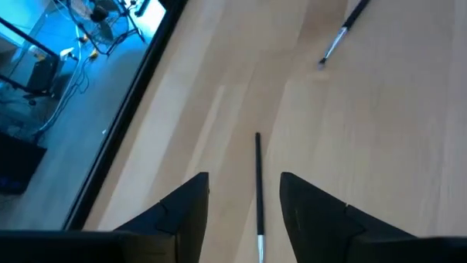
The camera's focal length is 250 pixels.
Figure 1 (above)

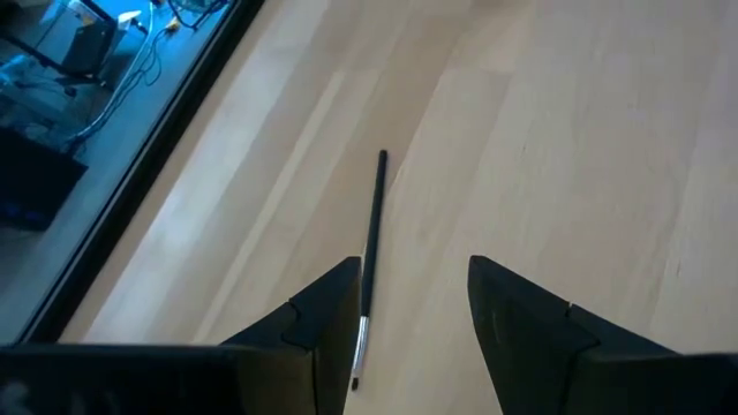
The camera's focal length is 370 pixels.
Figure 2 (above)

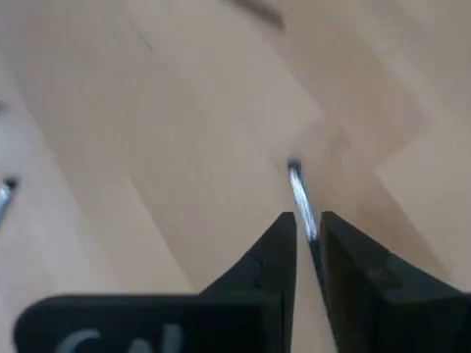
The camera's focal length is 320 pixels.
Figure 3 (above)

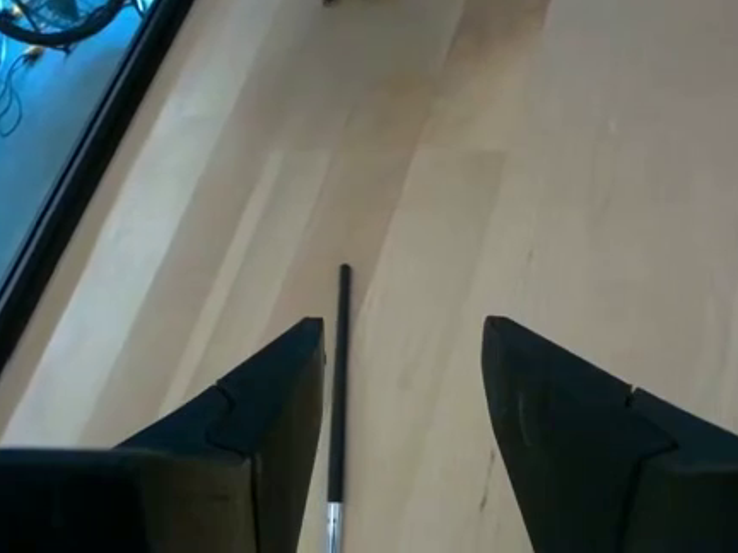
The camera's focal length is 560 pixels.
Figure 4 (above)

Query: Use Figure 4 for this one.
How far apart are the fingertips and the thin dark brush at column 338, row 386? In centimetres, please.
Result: 14.4
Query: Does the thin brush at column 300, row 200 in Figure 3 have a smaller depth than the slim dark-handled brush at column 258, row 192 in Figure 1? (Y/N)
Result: Y
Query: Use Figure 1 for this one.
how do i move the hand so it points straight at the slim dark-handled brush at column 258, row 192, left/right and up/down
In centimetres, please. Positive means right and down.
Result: (+2.6, +7.8)
